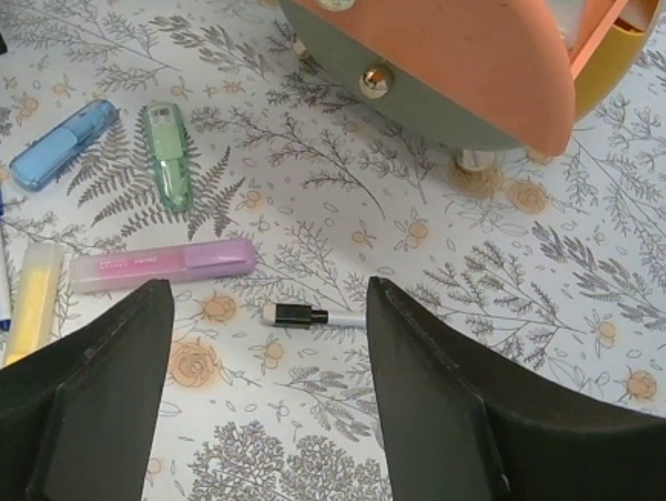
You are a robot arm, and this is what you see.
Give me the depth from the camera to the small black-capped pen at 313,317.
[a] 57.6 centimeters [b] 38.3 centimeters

[b] 38.3 centimeters

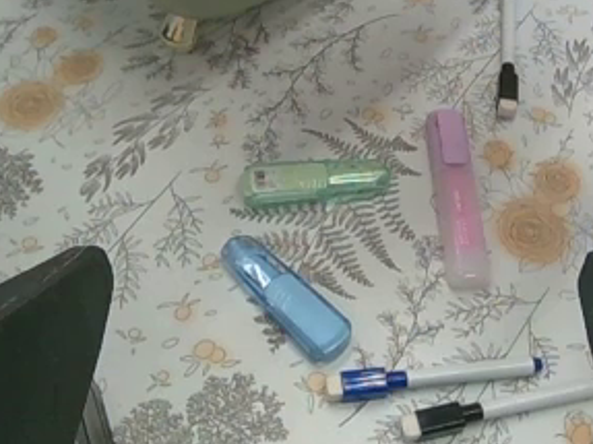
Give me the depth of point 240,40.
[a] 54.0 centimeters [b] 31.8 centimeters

[a] 54.0 centimeters

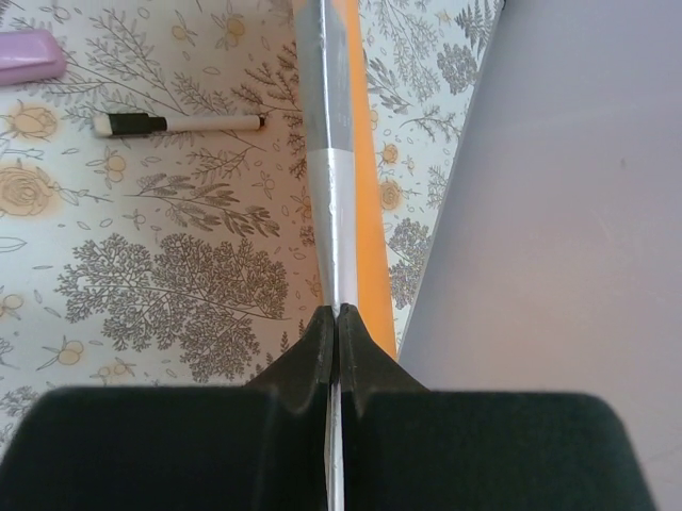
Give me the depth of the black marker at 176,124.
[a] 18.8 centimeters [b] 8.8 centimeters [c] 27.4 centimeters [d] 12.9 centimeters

[c] 27.4 centimeters

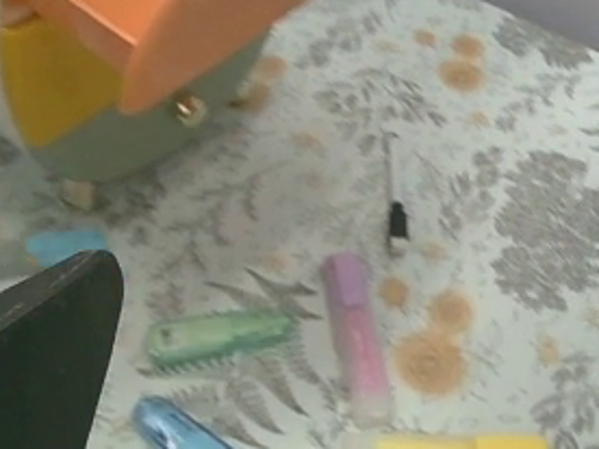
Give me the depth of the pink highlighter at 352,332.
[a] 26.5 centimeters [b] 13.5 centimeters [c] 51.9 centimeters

[c] 51.9 centimeters

